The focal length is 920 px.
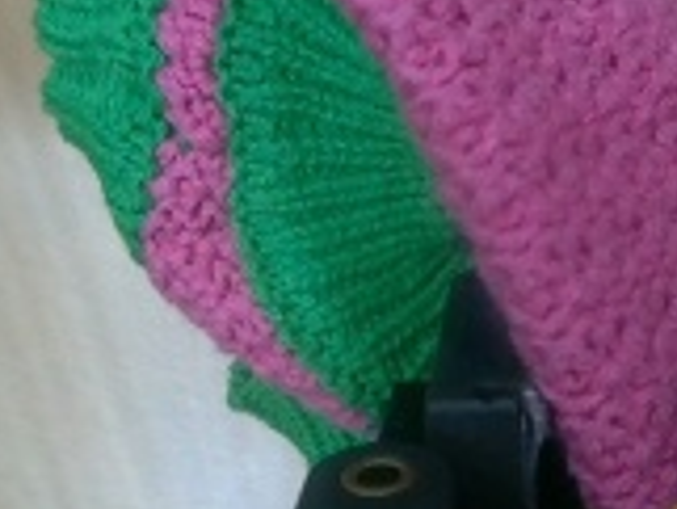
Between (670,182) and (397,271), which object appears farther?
(397,271)

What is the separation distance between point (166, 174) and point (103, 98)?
1.4 centimetres

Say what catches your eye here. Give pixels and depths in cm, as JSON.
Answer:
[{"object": "knitted cloth", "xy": [624, 170], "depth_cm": 8.1}]

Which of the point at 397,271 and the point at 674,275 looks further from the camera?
the point at 397,271

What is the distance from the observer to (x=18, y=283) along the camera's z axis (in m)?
0.21

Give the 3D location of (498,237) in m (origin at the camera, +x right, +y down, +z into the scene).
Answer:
(0.014, -0.001, 0.079)

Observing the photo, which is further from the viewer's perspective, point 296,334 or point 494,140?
point 296,334

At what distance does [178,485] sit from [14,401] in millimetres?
38

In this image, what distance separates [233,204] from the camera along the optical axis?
0.12 metres

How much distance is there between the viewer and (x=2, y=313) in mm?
205

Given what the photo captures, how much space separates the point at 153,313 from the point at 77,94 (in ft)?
0.26

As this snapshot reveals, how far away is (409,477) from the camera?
71 mm

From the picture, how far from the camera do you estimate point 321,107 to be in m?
0.11

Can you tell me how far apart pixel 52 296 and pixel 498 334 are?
0.450 ft

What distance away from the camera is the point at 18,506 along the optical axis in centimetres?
19.9

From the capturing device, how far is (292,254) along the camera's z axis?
0.376ft

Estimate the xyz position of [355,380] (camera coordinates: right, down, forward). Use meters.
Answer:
(0.002, 0.015, 0.111)

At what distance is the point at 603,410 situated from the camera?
0.254 ft
